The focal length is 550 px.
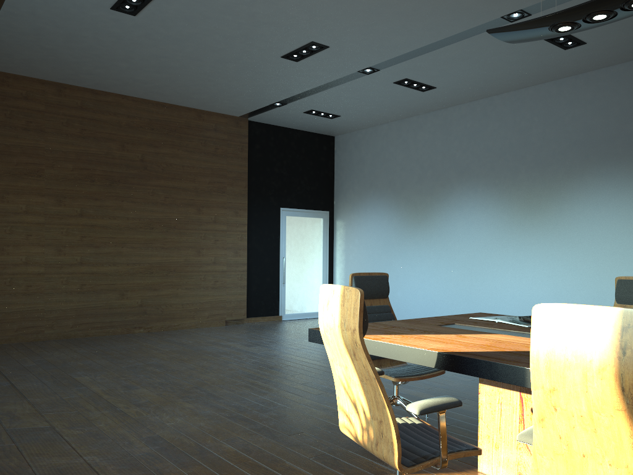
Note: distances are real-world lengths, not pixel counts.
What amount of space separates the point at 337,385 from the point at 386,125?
27.0ft

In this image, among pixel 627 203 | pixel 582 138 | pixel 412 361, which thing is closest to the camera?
pixel 412 361

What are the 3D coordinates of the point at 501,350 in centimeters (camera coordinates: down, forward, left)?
(43, 267, -90)

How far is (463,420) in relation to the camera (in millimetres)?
4202

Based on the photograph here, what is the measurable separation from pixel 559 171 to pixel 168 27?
5.36m

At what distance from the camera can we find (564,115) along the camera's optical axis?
7.48 metres

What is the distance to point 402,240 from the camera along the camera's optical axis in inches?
387

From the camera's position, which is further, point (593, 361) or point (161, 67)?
point (161, 67)

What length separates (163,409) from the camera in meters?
4.42

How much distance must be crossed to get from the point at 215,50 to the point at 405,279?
5097 mm

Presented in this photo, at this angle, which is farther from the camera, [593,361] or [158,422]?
[158,422]

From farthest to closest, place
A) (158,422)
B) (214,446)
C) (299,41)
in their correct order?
(299,41), (158,422), (214,446)

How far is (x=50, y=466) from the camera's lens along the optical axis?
10.5 feet

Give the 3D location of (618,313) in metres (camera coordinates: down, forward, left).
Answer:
(0.13, 1.41, -0.78)

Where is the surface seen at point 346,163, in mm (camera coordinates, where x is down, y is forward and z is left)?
(-1991, 10993, -602)

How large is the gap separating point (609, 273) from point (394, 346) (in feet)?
17.6

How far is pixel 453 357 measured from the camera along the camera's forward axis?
253 centimetres

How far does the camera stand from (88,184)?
8182 mm

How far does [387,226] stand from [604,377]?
344 inches

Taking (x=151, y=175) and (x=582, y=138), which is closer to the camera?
(x=582, y=138)

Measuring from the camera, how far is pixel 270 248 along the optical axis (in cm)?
1034

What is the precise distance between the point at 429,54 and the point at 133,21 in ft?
11.2

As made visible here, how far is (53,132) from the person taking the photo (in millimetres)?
7869
